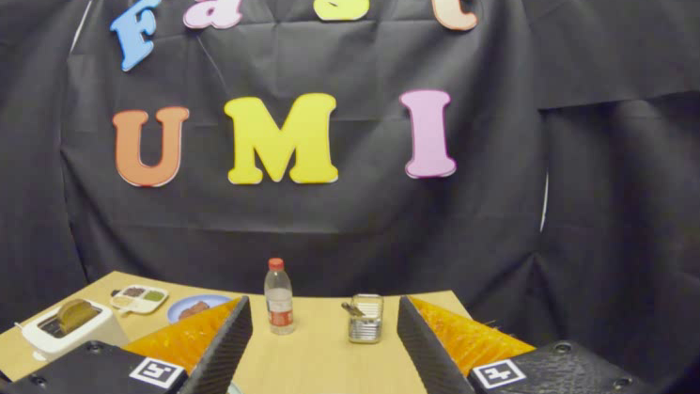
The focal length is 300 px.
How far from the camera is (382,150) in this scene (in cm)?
90.0

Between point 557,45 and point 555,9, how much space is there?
145 millimetres

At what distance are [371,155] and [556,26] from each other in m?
0.794

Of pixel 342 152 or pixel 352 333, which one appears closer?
pixel 352 333

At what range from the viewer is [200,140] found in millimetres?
899

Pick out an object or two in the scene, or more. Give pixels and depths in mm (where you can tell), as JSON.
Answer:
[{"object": "red cap", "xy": [276, 263], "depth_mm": 621}, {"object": "metal can", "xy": [371, 320], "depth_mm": 645}, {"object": "wooden table", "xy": [324, 368], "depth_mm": 540}, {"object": "white toaster", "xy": [64, 342]}, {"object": "small compartment tray", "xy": [140, 297], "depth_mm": 686}]

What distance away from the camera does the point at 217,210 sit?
36.61 inches

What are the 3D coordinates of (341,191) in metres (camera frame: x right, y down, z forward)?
(-0.026, -0.019, 0.930)

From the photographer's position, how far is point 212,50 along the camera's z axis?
83.0cm

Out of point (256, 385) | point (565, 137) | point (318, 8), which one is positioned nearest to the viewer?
point (256, 385)

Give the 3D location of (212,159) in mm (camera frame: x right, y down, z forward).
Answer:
(-447, -133, 911)

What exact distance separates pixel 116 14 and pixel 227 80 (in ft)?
2.503

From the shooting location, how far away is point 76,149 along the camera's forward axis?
79.8 cm

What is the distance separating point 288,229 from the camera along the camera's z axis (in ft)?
3.109

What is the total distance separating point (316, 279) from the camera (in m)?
0.973

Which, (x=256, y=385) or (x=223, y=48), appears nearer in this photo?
(x=256, y=385)

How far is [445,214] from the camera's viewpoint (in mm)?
943

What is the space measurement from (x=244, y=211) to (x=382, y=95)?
60.5 centimetres
